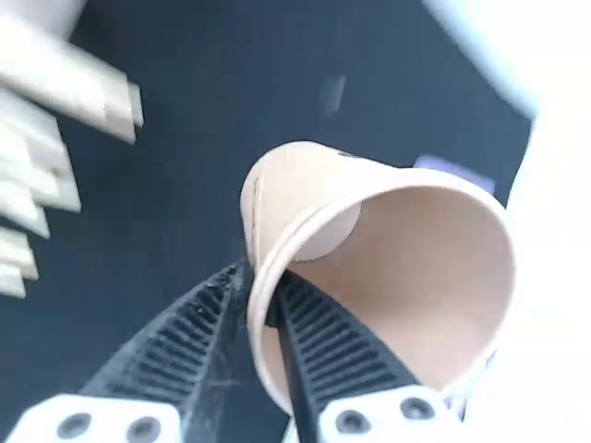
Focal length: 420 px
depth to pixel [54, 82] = 0.257 metres.
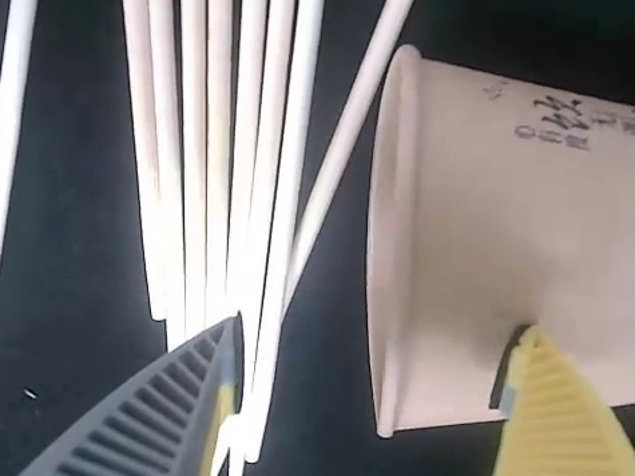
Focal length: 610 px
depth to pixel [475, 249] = 0.113 metres.
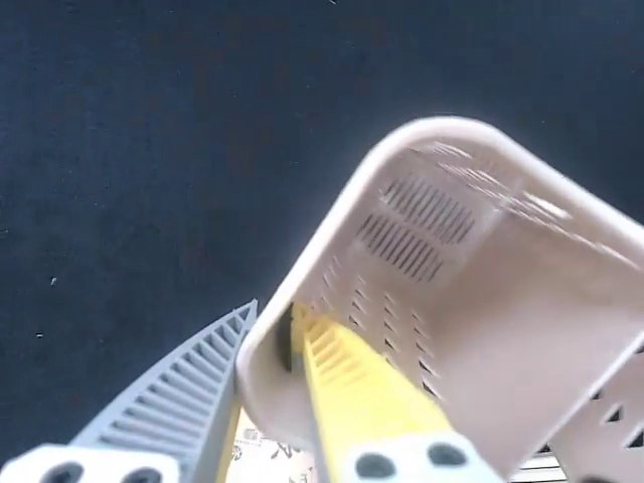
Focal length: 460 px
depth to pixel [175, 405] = 0.091 metres.
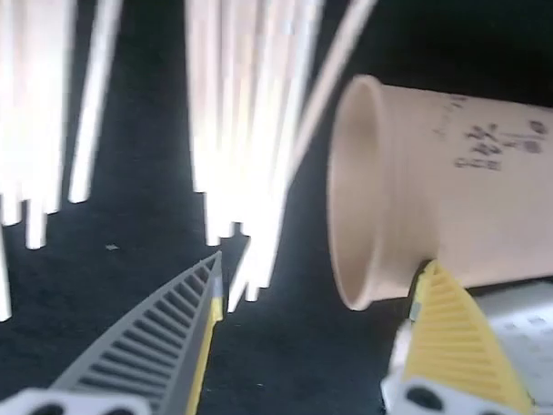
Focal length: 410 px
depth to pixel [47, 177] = 0.181 metres.
